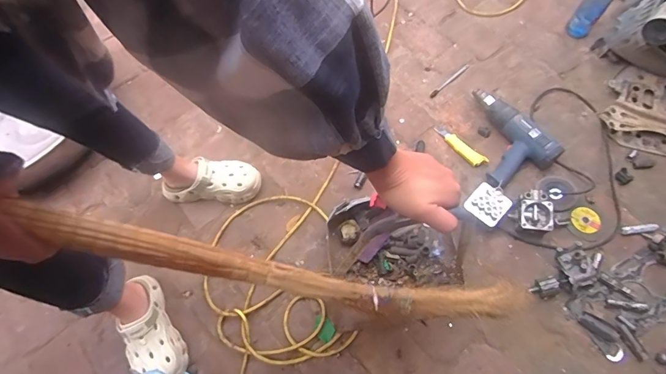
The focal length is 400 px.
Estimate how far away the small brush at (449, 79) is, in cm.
119.0
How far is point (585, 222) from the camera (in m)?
0.967
